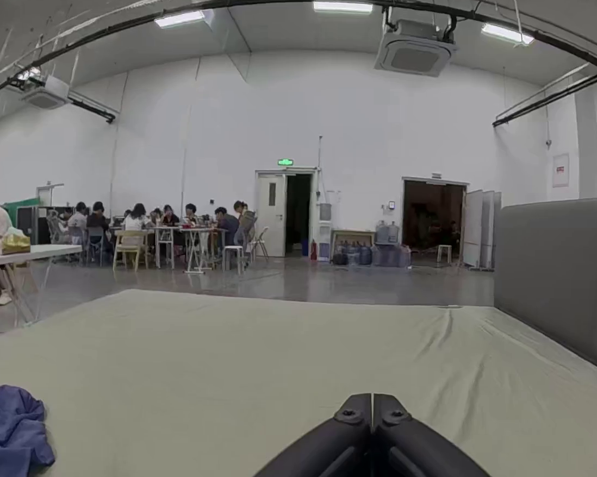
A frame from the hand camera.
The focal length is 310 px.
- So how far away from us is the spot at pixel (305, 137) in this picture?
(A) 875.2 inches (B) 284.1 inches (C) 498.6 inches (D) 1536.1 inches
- B
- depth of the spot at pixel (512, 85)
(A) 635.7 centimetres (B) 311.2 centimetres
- A
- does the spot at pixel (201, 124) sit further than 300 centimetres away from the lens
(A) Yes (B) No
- A
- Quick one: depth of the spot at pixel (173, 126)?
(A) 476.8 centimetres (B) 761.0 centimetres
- B
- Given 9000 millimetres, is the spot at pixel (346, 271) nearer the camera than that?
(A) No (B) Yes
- B
